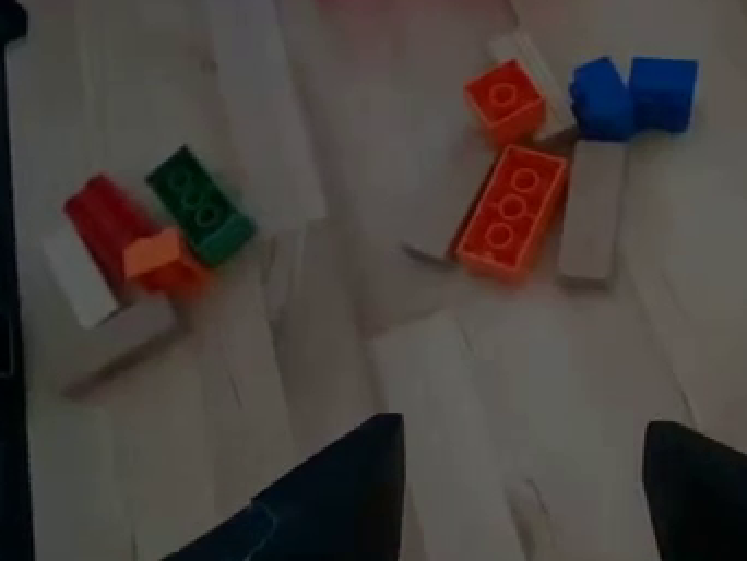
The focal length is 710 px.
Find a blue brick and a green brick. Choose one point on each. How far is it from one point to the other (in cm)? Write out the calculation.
Blue brick: pixel (601, 99), depth: about 34.8 cm
Green brick: pixel (219, 228), depth: about 38.3 cm
Offset across the image: about 20.8 cm
Depth offset = 38.3 - 34.8 = 3.5 cm
Straight-line distance = sqrt(offset across the image^2 + depth offset^2) = sqrt(20.8^2 + 3.5^2) = 21.1 cm
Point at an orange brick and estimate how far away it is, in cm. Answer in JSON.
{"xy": [518, 204], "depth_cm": 35.1}
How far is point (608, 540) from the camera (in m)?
0.308
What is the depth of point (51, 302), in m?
0.409
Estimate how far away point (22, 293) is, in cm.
41.6
